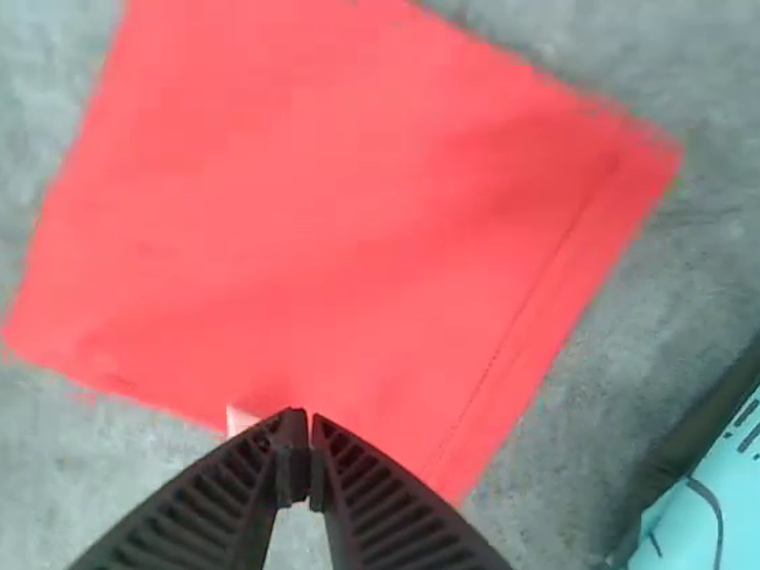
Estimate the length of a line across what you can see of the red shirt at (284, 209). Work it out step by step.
True size ≈ 18.8 cm
Opposite edges: (83, 124), (571, 330)
Size in pixels = √((571 - 83)² + (330 - 124)²) = 530 px
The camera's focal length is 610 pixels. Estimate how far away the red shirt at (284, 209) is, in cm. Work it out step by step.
Depth = focal length × true size / size in pixels = 610 × 18.8 / 530 = 21.6 cm
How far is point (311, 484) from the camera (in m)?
0.12
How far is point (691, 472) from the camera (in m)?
0.21
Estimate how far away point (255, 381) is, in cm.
23.7
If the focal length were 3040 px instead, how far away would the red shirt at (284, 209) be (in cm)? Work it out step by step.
Depth = focal length × true size / size in pixels = 3040 × 18.8 / 530 = 107.8 cm
